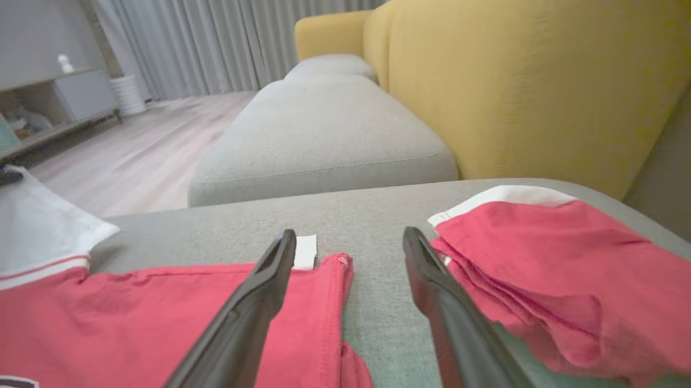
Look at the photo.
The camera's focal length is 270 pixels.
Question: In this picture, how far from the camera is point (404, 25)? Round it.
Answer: roughly 98 centimetres

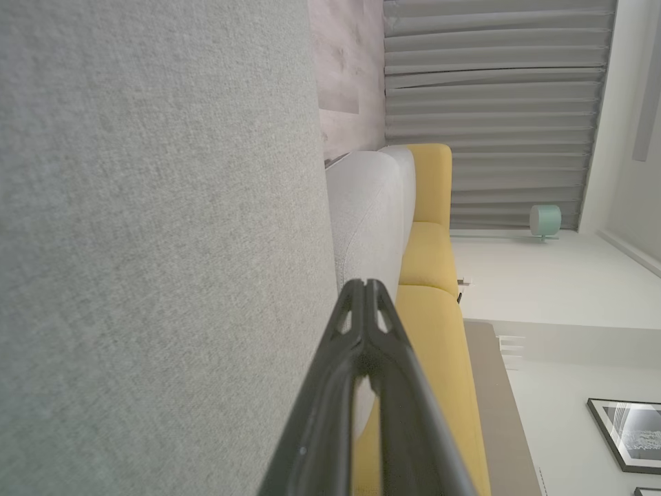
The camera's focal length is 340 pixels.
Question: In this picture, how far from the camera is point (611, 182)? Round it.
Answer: roughly 306 centimetres

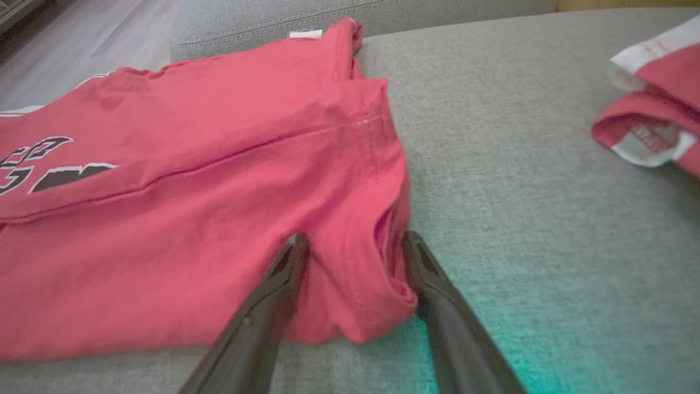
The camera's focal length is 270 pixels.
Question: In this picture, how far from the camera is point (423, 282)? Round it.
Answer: roughly 8 centimetres

